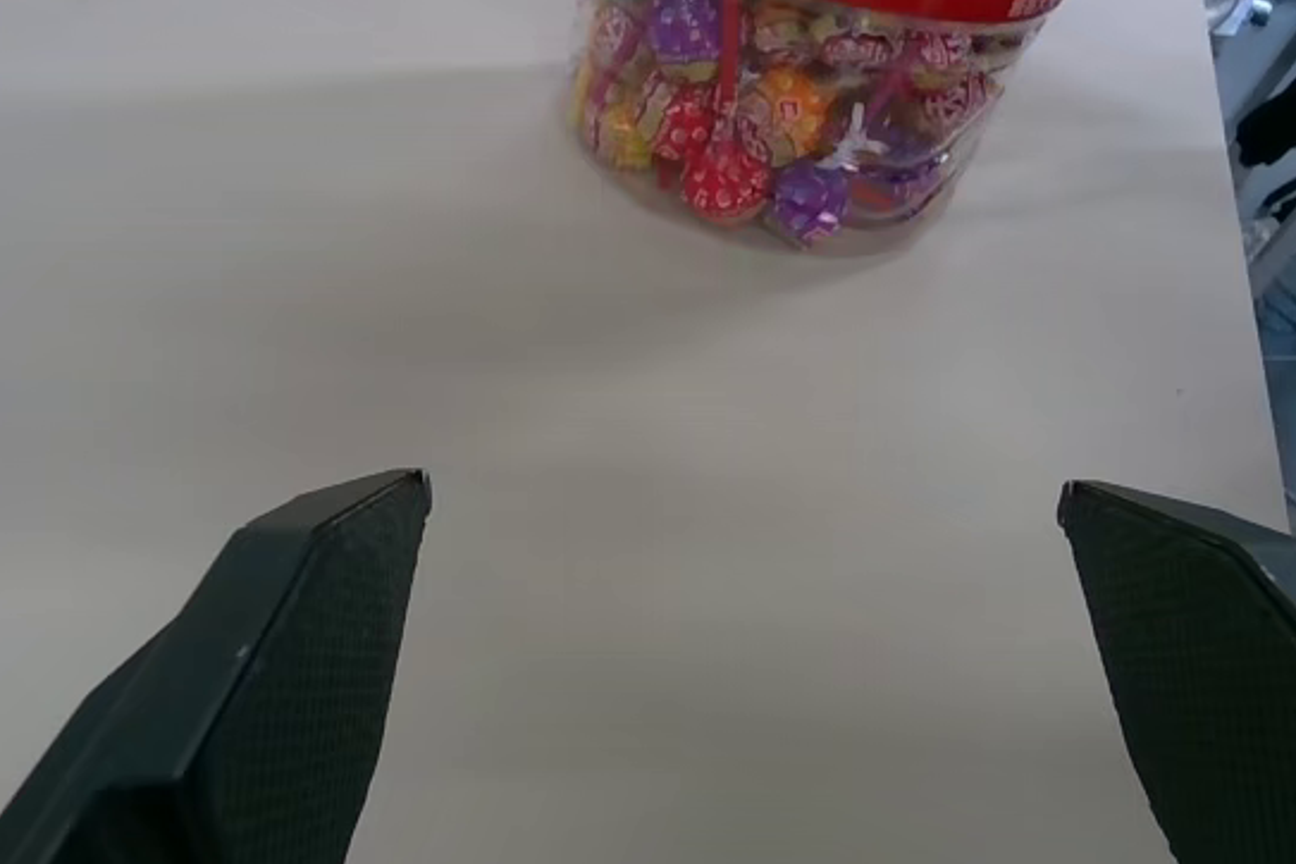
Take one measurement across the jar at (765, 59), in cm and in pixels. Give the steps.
Real size ≈ 12.6 cm
Opposite edges: (576, 59), (1015, 59)
Size in pixels = 1015 - 576 = 439 px
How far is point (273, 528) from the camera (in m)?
0.077
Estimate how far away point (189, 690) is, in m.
0.060
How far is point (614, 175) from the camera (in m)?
0.307
